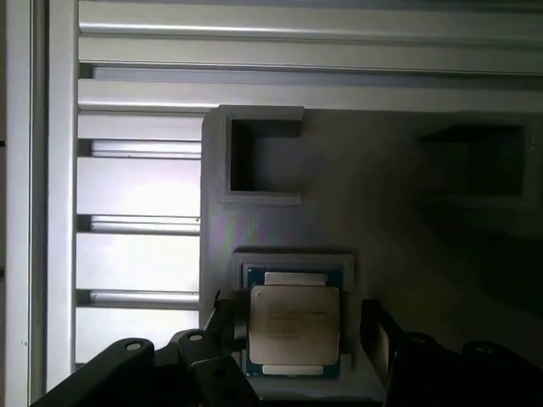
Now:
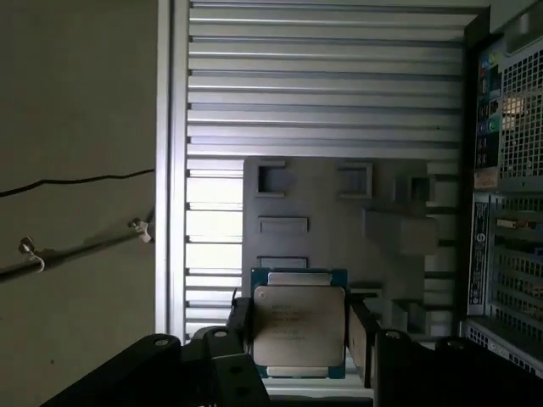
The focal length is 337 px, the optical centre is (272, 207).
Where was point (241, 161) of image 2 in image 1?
[198, 121]
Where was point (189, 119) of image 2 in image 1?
[84, 23]
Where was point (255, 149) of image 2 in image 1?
[234, 95]
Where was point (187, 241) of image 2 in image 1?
[80, 299]
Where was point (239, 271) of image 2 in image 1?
hidden
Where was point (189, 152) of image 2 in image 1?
[84, 99]
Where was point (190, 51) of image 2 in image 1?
out of view
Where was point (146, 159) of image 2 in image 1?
hidden
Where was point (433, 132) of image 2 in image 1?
out of view
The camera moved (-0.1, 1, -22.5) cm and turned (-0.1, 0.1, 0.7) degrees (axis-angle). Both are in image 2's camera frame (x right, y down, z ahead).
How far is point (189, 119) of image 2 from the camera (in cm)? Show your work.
In image 1: (84, 23)
Lens distortion: small
Corrected for the turn = (84, 23) rotated by (0.1, -0.1, -0.7) degrees = (81, 24)
Disparity in x = 81 - 189 = -108 px
Pixels from centre = 81 - 272 = -191 px
Depth = (focal length * move right - pixels from centre * move ahead) / disparity = (337 * (-0.1) - (-191) * (-22.5)) / (-108) = (-33.7 - 4297.5) / (-108) = -4331.2 / (-108) = 40.1 cm
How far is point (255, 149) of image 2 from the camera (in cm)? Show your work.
In image 1: (234, 95)
Lens distortion: small
Corrected for the turn = (234, 95) rotated by (0.1, -0.1, -0.7) degrees = (232, 95)
Disparity in y = 95 - 149 = -54 px
Pixels from centre = 95 - 207 = -112 px
Depth = (focal length * move down - pixels from centre * move ahead) / disparity = (337 * 1 - (-112) * (-22.5)) / (-54) = (337 - 2520) / (-54) = -2183 / (-54) = 40.4 cm
